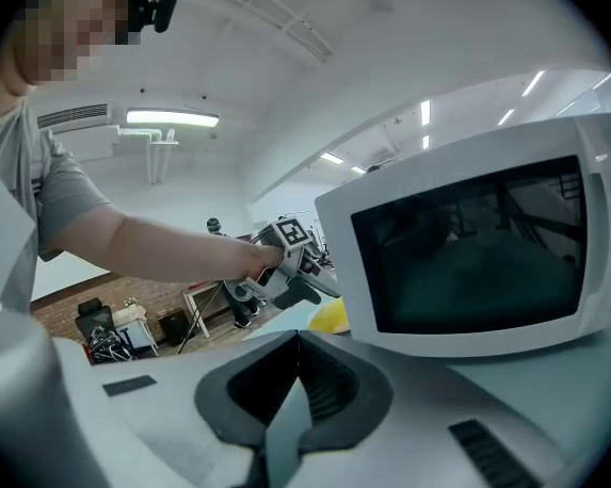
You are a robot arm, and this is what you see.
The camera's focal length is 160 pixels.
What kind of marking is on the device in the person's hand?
It has a square black-and-white fiducial marker on it.
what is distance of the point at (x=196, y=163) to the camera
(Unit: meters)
2.64
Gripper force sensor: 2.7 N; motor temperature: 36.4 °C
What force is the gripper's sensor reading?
2.7 N
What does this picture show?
A fisheye view from a gripper shows a white microwave-like appliance with a dark window on a table, while a person in a grey T-shirt holds a handheld device in a bright white room.
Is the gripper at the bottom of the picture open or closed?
Partly open
